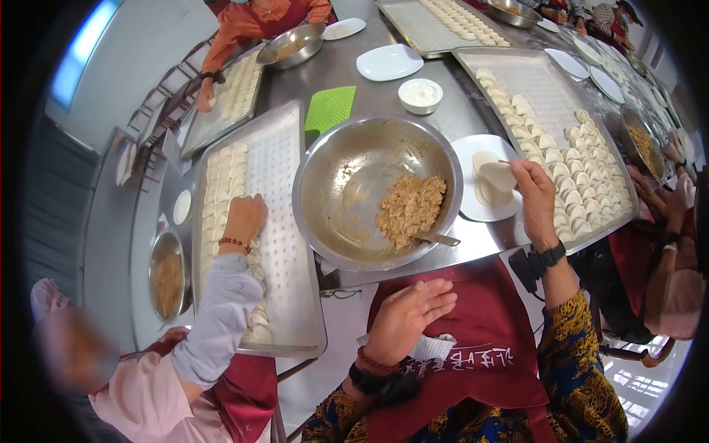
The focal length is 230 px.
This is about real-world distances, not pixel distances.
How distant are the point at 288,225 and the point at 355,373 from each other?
320 mm

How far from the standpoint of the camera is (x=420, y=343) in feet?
1.067

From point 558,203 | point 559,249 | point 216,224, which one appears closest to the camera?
point 559,249

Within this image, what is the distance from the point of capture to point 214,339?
0.242m

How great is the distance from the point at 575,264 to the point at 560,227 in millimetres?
345

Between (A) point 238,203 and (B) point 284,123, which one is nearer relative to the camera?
(A) point 238,203

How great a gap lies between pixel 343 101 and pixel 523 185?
18.33 inches

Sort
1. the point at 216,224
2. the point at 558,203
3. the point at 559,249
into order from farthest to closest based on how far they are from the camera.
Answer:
the point at 216,224 > the point at 558,203 > the point at 559,249

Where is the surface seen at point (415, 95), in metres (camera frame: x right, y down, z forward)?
(0.110, -0.285, 0.438)

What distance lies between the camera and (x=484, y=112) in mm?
479

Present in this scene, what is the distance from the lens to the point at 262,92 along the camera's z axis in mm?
669

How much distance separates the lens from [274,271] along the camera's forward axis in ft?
1.449

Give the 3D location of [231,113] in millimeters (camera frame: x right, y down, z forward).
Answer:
(-479, -392, 636)

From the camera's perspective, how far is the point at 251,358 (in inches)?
19.36

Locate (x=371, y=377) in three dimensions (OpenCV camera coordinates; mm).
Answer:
(7, 211, 260)

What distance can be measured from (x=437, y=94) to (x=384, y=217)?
305 mm

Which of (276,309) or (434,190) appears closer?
(434,190)

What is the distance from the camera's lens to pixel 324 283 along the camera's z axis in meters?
0.462

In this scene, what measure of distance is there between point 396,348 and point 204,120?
103.4cm

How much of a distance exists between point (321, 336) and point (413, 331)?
6.02 inches

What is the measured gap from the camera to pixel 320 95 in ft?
1.836

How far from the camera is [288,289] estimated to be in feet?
1.386
